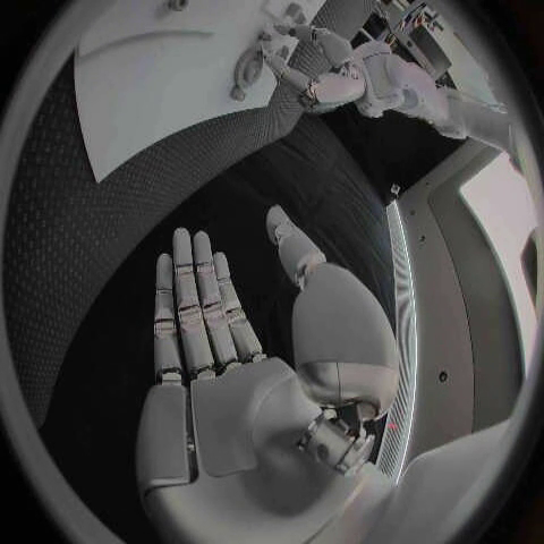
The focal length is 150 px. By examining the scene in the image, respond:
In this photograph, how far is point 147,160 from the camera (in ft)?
0.495

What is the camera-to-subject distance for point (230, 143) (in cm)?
32.1

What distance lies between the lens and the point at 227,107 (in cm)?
21.2

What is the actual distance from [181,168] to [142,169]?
89 mm

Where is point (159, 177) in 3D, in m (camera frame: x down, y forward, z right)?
(-0.121, 0.192, -0.175)

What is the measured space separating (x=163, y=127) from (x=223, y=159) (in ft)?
0.743

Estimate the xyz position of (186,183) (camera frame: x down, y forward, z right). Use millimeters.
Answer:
(-147, 272, -170)

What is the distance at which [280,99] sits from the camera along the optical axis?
34.9 centimetres

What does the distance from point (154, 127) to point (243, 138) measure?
286mm

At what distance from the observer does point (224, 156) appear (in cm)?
34.5

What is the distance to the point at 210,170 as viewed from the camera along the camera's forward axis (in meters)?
0.327

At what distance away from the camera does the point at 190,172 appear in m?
0.264

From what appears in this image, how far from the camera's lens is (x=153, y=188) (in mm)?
195

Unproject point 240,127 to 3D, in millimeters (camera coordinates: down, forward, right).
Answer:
(-279, 306, -66)

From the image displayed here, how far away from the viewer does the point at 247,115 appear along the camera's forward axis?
0.288 metres

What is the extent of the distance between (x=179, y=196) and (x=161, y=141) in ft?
0.442
